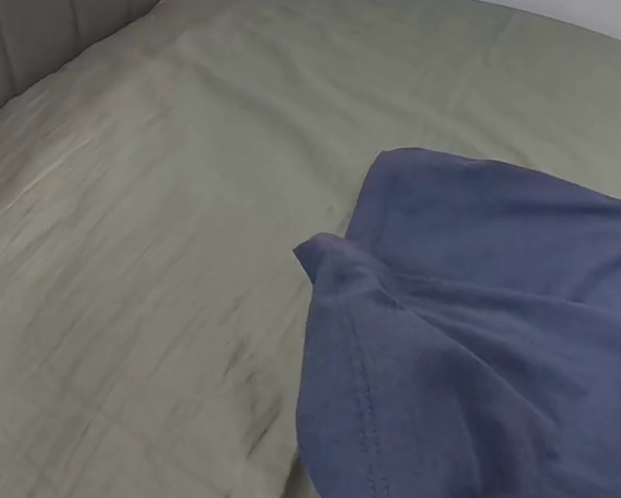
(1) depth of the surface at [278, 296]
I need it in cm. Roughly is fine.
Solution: 24 cm
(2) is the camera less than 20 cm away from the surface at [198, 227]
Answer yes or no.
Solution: No
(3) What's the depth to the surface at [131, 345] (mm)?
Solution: 227 mm
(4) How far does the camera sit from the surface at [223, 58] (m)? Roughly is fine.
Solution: 0.51 m
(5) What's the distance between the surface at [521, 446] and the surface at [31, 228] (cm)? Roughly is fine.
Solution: 36 cm
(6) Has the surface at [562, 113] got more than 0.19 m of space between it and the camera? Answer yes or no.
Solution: Yes
